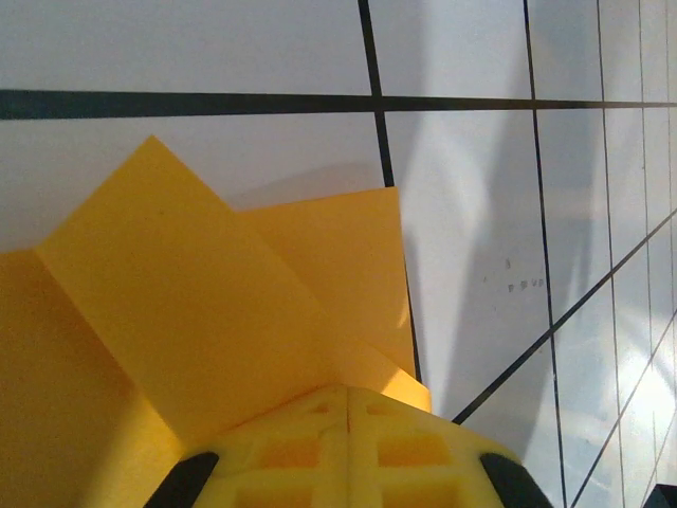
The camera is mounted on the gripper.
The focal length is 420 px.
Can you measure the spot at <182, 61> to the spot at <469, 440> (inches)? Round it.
Somewhere around 3in.

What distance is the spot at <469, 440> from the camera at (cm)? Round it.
It's roughly 7cm from the lens.

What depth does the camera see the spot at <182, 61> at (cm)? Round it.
I'd estimate 7cm.

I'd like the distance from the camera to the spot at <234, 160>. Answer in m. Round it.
Depth: 0.08m.

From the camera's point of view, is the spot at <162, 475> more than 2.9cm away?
Yep.

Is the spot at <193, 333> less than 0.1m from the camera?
Yep.

